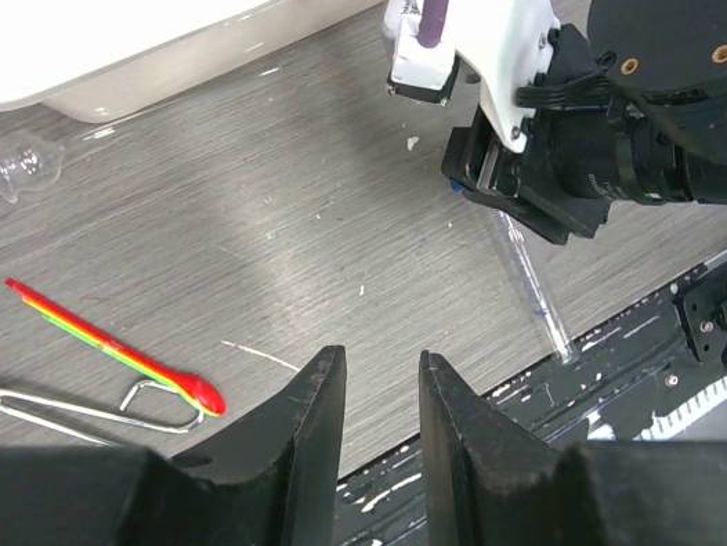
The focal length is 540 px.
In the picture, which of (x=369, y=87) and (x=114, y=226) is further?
(x=369, y=87)

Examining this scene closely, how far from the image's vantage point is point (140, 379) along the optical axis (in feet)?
1.110

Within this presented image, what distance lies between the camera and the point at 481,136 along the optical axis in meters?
0.236

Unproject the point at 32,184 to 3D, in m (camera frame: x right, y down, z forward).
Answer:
(-0.188, -0.050, 0.316)

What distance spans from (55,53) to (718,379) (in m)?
0.535

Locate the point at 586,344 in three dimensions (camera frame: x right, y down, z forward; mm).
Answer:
(181, 58, 428)

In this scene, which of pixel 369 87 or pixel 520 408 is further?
pixel 520 408

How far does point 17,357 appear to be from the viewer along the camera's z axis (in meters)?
0.320

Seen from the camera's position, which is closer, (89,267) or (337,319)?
(89,267)

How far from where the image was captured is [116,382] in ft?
1.100

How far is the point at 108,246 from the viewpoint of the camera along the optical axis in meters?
0.329

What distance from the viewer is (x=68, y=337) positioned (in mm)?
326

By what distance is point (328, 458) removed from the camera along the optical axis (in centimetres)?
11.1

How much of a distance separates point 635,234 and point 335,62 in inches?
10.71

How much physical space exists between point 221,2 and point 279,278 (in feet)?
0.685

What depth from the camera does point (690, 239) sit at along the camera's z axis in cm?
44.9

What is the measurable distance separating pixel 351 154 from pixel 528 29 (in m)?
0.168

